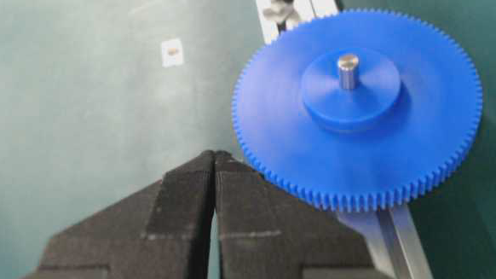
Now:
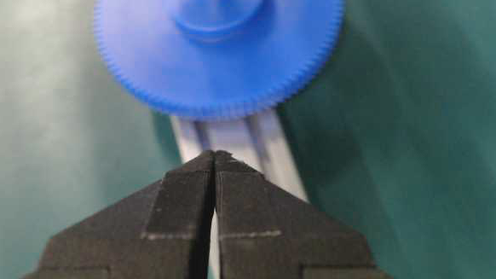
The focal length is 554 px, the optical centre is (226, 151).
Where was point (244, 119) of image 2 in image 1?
[375, 212]
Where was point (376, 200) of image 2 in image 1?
out of view
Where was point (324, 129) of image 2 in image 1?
[456, 229]
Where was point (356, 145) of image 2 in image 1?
[492, 249]
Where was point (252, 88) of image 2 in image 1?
[385, 182]
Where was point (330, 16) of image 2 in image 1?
[469, 115]
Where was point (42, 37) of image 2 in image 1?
[177, 115]
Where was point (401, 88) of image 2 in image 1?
out of view
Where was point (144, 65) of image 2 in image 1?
[277, 151]
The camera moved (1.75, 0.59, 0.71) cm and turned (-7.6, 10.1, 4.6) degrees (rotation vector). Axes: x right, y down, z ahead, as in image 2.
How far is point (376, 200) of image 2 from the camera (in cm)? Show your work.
Match in image 1: out of view, so can't triangulate
Depth ≈ 31.6 cm
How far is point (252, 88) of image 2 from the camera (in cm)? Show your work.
Match in image 1: (385, 182)
Lens distortion: small
With the camera's turn undone = (385, 182) rotated by (7.6, -10.1, -4.6) degrees = (283, 100)
Shift in x = 283 - 252 = 31 px
Pixels from centre = 283 - 226 = 57 px
Depth = (focal length * move right - pixels from centre * move ahead) / shift = (554 * 1.75 - 57 * 0.71) / 31 = (969.5 - 40.47) / 31 = 929.03 / 31 = 30.0 cm
